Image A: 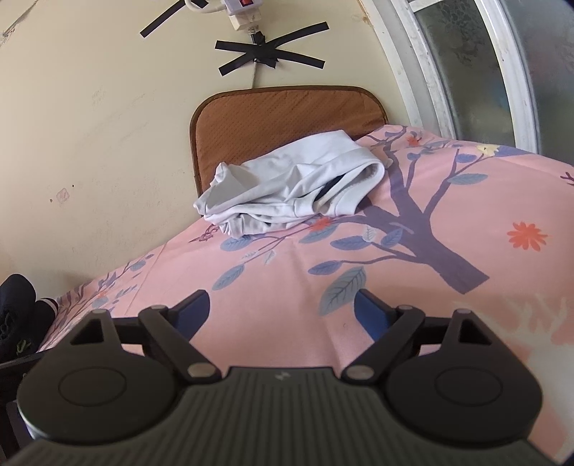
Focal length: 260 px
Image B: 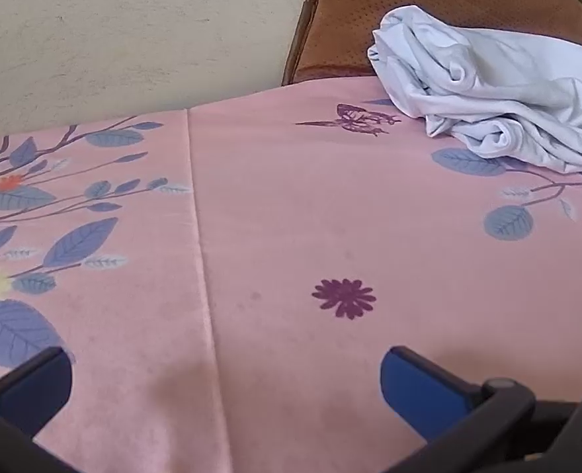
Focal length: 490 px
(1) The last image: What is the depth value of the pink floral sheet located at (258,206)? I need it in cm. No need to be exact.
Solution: 27 cm.
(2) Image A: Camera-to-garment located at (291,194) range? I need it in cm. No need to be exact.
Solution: 29 cm.
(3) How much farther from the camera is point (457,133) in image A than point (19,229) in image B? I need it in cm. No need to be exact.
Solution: 17 cm.
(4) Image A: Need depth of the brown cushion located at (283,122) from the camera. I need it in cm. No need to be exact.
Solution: 45 cm.
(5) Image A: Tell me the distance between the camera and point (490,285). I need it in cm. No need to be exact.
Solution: 12 cm.
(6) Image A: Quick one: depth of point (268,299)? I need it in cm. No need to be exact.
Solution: 20 cm.
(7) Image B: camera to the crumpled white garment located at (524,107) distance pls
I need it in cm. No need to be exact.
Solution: 27 cm.
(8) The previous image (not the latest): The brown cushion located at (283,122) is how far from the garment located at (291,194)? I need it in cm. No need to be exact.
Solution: 22 cm.
